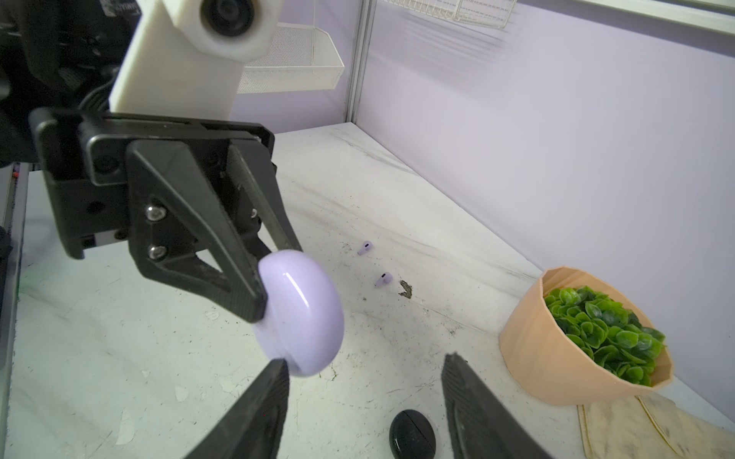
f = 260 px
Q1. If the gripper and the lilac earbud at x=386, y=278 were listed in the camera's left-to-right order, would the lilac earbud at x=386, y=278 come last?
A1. Yes.

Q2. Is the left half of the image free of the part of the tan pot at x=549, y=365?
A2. Yes.

